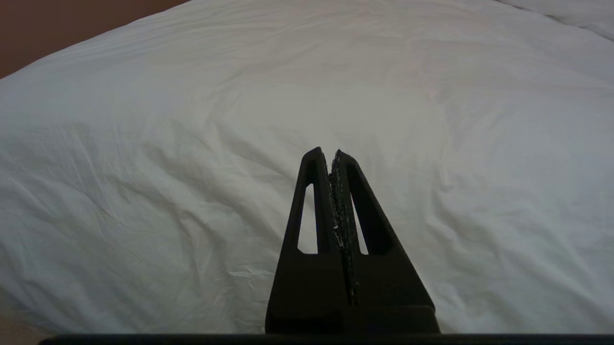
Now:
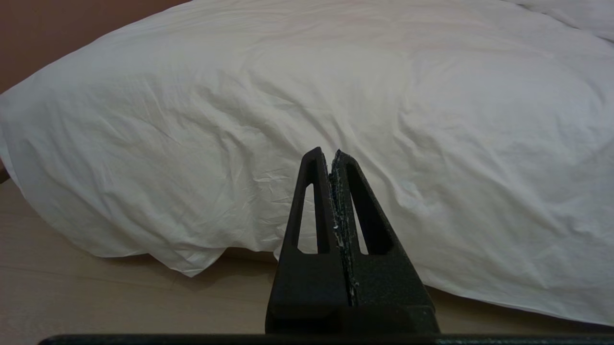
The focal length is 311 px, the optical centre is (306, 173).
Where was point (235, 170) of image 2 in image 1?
[201, 259]
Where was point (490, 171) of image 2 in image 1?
[565, 276]
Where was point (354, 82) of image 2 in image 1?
[368, 142]
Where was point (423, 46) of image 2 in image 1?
[454, 80]
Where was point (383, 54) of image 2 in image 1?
[404, 96]
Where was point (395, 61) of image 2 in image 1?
[421, 106]
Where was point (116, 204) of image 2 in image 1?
[43, 295]
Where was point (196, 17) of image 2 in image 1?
[161, 35]
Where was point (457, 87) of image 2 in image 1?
[512, 149]
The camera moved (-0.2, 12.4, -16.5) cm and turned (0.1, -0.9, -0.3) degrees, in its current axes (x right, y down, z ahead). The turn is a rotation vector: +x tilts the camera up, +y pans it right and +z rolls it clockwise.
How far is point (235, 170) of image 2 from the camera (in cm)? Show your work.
In image 1: (201, 259)
Lens distortion: small
Corrected for the turn = (201, 259) rotated by (-0.1, 0.9, 0.3) degrees = (206, 259)
Disparity in y = 259 − 170 = 89 px
Pixels from centre = 259 − 173 = 86 px
Depth = (focal length × move down − pixels from centre × move ahead) / disparity = (311 × 12.4 − 86 × (-16.5)) / 89 = (3856.4 − (-1419)) / 89 = 5275.4 / 89 = 59.3 cm
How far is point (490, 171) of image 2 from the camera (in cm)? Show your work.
In image 1: (565, 276)
Lens distortion: small
Corrected for the turn = (565, 276) rotated by (-0.1, 0.9, 0.3) degrees = (573, 279)
Disparity in y = 279 − 171 = 108 px
Pixels from centre = 279 − 173 = 106 px
Depth = (focal length × move down − pixels from centre × move ahead) / disparity = (311 × 12.4 − 106 × (-16.5)) / 108 = (3856.4 − (-1749)) / 108 = 5605.4 / 108 = 51.9 cm
